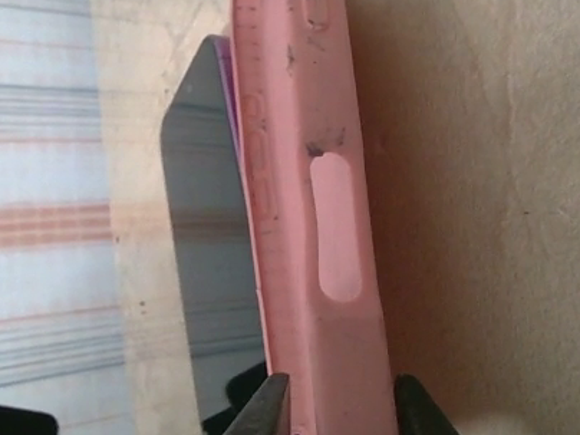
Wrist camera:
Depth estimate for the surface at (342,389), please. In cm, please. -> 7.2cm
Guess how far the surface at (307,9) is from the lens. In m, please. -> 0.084m
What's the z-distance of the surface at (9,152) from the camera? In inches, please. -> 18.7in
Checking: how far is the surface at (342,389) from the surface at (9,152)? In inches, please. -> 18.5in
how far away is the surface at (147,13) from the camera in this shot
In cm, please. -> 30.2cm
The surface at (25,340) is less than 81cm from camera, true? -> yes
